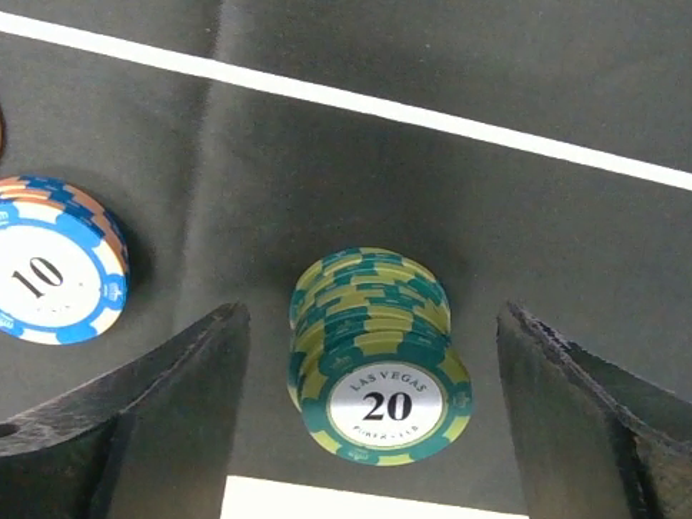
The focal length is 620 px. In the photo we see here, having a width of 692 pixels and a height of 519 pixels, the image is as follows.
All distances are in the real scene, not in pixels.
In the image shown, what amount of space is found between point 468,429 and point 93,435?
0.462ft

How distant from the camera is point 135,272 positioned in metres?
0.16

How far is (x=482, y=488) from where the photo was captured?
0.21m

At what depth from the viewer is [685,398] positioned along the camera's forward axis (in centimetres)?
18.7

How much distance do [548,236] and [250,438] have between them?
109 mm

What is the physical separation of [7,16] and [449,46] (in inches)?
3.66

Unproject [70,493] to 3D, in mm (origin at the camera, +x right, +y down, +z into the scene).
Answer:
(-29, 24, 67)

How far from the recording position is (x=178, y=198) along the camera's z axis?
0.15 meters

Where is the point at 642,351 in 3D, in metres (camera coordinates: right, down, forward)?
(0.087, 0.027, 0.178)

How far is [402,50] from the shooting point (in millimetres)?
133

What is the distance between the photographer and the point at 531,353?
4.72 inches

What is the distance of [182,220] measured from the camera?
6.14 inches

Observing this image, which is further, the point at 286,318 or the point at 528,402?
the point at 286,318

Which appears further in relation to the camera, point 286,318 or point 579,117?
point 286,318

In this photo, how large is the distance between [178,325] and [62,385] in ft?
0.14

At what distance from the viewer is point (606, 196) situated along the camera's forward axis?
15.2cm

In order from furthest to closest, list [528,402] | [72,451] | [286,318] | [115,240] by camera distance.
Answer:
[286,318] → [115,240] → [528,402] → [72,451]

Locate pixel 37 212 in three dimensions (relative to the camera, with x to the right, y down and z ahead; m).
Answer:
(-0.068, -0.011, 0.140)

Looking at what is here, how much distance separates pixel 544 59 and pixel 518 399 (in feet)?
0.24

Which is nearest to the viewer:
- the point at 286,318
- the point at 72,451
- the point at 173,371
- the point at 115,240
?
the point at 72,451

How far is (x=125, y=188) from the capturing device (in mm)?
151

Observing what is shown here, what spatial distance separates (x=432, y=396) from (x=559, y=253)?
53 mm

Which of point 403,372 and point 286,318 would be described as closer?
point 403,372
